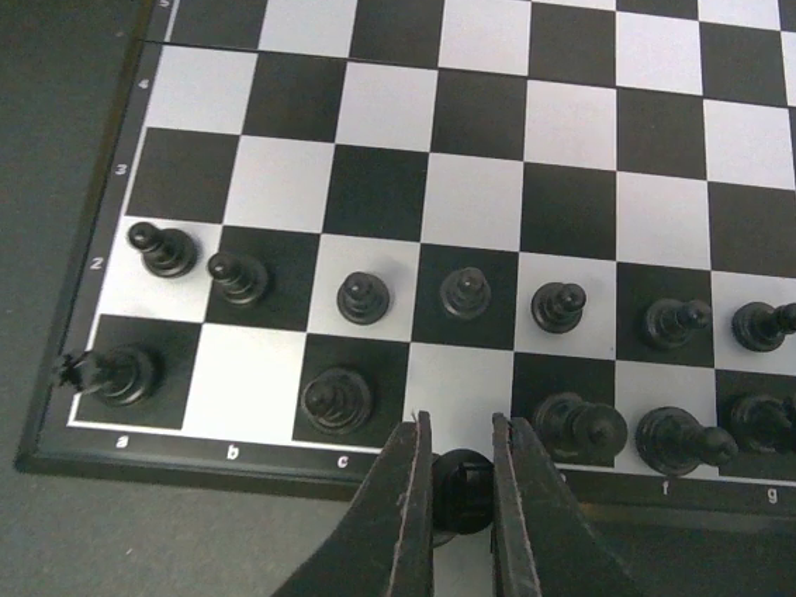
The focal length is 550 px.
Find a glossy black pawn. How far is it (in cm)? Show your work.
Pixel: (761, 326)
Endpoints: (772, 306), (772, 350)
Size in pixels = 350 - 306 = 44 px
Physical size: about 1.3 cm
Depth = focal length * physical size / size in pixels = 550 * 1.3 / 44 = 16.2 cm
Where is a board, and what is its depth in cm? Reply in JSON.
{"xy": [642, 113], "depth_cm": 19.1}
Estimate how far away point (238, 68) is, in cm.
18.8
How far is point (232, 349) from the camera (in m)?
0.164
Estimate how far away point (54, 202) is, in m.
0.189
